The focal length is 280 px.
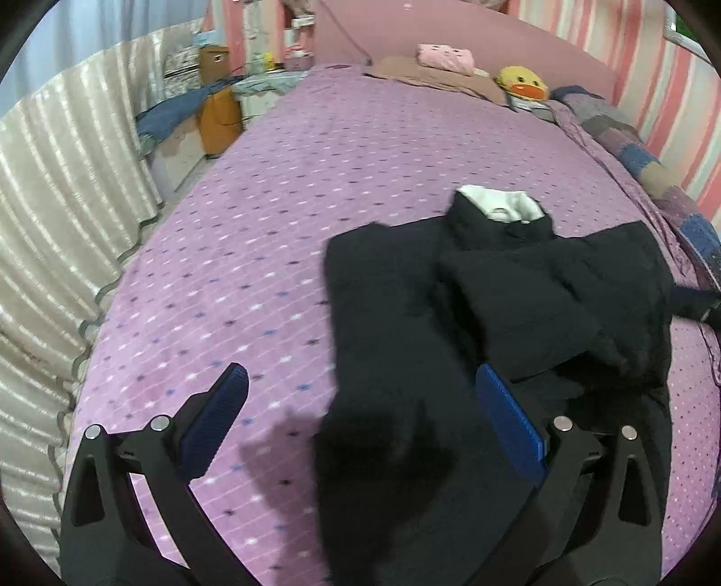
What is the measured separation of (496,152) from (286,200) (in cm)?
57.2

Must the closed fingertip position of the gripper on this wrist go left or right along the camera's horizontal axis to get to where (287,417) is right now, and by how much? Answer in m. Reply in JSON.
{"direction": "left", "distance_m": 0.072}

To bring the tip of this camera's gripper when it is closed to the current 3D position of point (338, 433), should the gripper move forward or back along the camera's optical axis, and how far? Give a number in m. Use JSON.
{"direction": "forward", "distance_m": 0.095}

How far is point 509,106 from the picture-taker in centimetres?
99.4

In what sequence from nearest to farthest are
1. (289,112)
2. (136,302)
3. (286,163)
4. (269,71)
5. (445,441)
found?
(445,441)
(136,302)
(286,163)
(289,112)
(269,71)

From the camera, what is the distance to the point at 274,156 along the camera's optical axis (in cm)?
54.2

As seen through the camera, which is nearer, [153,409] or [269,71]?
[153,409]

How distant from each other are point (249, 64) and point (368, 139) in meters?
1.502

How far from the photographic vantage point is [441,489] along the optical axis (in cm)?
18.5

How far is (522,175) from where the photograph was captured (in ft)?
1.867

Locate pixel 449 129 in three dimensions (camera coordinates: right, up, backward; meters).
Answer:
(0.266, 0.459, -0.684)

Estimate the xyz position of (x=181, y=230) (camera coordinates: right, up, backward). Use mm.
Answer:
(-303, 99, -404)

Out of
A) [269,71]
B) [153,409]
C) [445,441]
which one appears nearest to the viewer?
[445,441]

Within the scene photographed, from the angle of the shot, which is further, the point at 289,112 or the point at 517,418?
the point at 289,112

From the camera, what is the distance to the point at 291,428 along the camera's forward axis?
250 millimetres

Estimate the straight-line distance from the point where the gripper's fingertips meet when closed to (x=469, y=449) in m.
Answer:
0.159

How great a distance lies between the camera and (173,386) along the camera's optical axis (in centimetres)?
25.8

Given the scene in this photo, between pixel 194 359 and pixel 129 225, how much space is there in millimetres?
1201

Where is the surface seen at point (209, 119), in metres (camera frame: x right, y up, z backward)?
(-0.860, 0.974, -1.228)

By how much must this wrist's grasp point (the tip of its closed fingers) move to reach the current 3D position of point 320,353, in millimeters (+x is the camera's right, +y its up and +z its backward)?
(-41, -37, -169)

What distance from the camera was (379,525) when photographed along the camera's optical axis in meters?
0.174

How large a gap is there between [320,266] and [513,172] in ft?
1.774

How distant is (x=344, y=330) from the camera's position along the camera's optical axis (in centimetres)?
27.8

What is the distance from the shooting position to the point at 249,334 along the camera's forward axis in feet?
0.999

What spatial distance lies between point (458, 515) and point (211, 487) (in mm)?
239

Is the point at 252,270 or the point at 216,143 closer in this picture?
the point at 252,270

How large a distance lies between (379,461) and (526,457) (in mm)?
182
